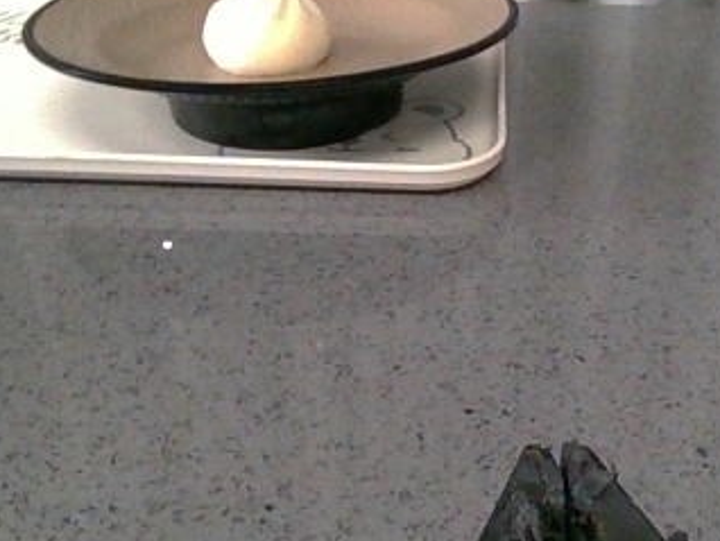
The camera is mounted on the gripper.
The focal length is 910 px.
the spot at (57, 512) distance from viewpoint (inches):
9.3
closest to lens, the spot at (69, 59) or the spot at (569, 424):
spot at (569, 424)
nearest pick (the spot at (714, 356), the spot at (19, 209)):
spot at (714, 356)
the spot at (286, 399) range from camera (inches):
10.6
